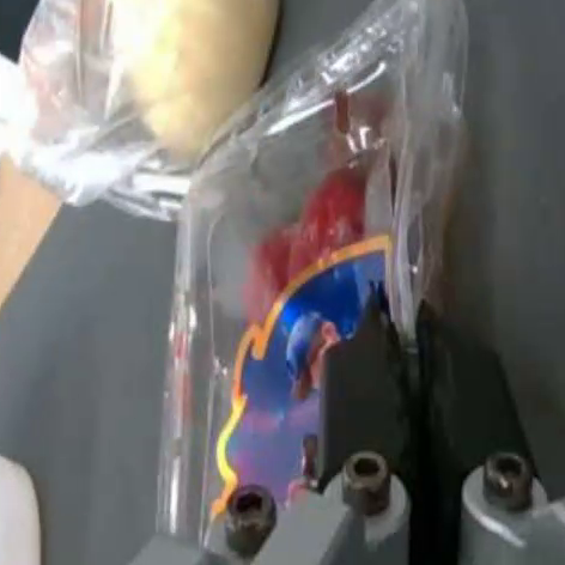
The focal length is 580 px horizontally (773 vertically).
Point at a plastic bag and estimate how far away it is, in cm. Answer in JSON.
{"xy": [149, 36], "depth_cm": 21.2}
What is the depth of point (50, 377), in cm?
37.1
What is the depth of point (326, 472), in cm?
9.6
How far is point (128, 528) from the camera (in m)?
0.253
